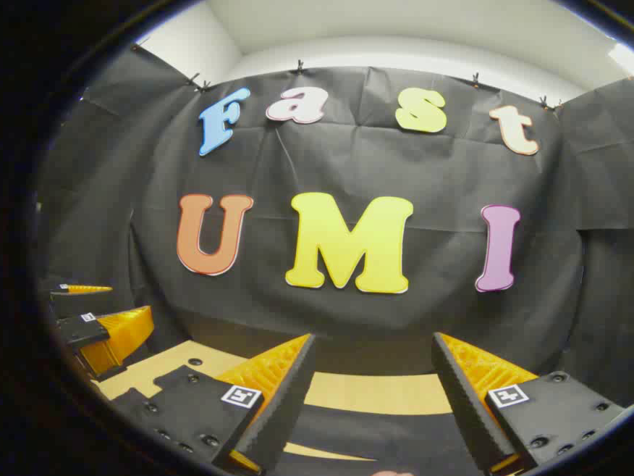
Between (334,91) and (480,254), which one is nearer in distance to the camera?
(480,254)

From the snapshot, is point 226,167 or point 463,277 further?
point 226,167

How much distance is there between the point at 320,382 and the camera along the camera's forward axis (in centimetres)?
58.7

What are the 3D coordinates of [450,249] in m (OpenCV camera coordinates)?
(0.375, 0.037, 0.575)

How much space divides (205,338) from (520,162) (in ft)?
4.459

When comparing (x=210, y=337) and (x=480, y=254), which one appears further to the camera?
(x=210, y=337)

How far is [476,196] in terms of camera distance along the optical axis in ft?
1.871

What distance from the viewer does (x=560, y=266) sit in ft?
1.524

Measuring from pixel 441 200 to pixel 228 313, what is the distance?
2.582ft

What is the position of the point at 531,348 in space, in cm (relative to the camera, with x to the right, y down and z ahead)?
(74.7, 47.5, 47.3)

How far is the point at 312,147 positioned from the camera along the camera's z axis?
67.1 centimetres

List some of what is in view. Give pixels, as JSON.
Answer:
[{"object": "jeans", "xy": [381, 432]}]

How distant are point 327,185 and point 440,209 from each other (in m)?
0.340

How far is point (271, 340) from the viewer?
0.689m

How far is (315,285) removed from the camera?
639 mm

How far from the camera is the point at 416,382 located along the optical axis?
535 millimetres

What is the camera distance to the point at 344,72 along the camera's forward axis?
67.7 centimetres

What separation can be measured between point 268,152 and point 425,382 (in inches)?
38.24
